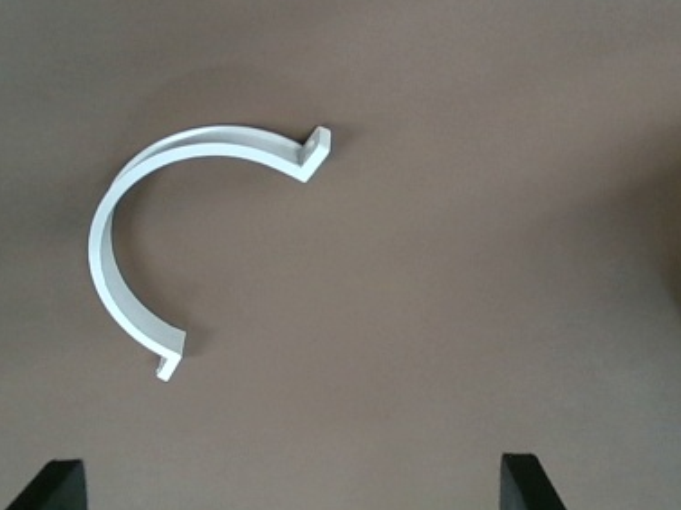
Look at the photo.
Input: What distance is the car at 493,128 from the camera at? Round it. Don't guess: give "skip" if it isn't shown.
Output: skip
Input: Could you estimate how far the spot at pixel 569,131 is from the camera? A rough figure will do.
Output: About 405mm
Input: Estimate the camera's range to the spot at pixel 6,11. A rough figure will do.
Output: About 350mm
